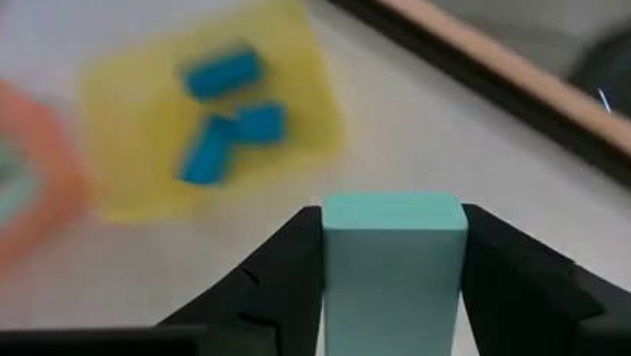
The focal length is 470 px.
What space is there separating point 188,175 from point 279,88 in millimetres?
102

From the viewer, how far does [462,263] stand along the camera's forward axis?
0.100 meters

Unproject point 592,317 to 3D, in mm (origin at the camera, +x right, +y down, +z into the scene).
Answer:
(36, 18, 59)

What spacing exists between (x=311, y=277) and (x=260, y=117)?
30.5 centimetres

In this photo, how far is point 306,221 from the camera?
0.321ft

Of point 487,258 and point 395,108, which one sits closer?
point 487,258

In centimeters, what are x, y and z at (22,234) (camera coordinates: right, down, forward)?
(-24.1, 4.6, 41.4)

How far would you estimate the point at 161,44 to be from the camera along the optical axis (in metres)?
0.363

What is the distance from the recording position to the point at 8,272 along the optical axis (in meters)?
0.440

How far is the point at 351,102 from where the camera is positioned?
1.266 ft

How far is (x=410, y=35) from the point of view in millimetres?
373

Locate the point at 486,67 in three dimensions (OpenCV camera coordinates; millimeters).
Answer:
(132, -85, 354)

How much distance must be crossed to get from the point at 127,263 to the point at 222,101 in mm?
157

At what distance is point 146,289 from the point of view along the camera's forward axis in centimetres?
40.8

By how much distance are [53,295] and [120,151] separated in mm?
143

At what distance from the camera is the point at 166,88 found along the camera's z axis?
1.375 feet

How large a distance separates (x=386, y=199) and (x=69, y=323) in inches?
15.85

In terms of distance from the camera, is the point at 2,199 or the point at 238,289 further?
the point at 2,199

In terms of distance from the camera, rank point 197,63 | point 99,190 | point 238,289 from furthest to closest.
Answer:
1. point 197,63
2. point 99,190
3. point 238,289

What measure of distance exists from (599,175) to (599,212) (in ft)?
0.088

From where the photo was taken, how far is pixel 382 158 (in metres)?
0.375

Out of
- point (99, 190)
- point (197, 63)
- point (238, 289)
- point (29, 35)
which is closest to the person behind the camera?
point (238, 289)

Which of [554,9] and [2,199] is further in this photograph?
[554,9]
